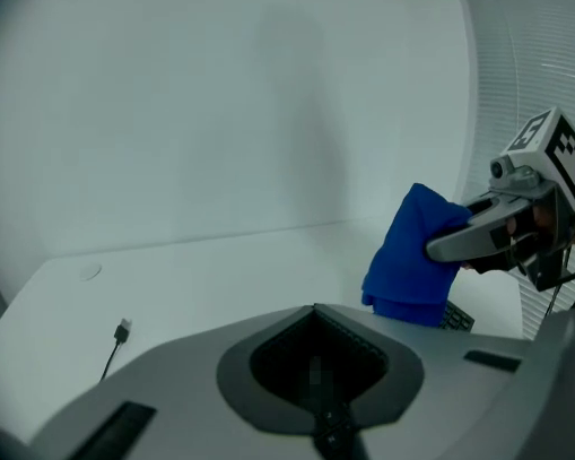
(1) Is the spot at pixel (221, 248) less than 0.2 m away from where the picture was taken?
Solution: no
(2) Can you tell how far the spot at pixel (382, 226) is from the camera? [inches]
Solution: I'd estimate 24.1 in.
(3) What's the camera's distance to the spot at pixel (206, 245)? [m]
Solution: The depth is 0.407 m.
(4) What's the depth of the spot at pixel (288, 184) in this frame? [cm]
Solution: I'd say 46.2 cm.
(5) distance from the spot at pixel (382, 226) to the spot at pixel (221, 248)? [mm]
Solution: Roughly 577 mm in a straight line.
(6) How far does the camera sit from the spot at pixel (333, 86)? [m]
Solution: It's 0.386 m away.
